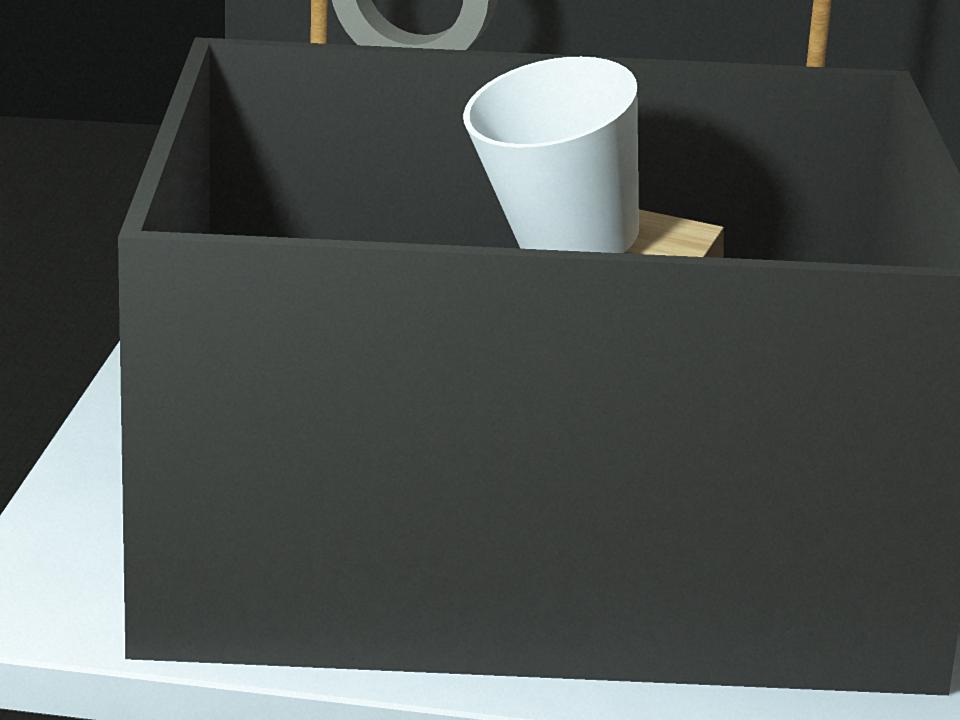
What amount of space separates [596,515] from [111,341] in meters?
2.684

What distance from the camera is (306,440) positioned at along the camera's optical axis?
1.119 metres

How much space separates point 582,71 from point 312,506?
28.3cm

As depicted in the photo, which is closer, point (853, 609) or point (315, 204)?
point (853, 609)

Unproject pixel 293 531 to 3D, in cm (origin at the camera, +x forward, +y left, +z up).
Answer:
(113.9, 8.8, -8.1)

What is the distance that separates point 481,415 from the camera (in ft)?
3.651

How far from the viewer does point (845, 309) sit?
1.089 meters

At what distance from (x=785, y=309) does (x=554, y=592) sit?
0.589ft

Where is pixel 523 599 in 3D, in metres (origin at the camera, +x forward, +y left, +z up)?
(1.154, -0.021, -0.114)

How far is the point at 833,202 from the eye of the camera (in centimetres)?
137.9

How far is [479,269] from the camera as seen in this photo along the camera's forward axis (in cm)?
108.2

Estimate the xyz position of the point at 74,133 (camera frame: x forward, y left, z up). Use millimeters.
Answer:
(4591, 770, 430)

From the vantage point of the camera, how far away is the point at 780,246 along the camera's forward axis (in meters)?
1.390

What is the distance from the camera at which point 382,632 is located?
116.2 centimetres

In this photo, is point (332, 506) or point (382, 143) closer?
point (332, 506)

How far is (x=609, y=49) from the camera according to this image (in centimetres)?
171.9

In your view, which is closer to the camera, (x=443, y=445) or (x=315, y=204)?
(x=443, y=445)

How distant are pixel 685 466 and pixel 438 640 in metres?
0.149

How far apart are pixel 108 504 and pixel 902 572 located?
17.11 inches

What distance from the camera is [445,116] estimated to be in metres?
1.359

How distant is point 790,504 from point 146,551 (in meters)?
0.304
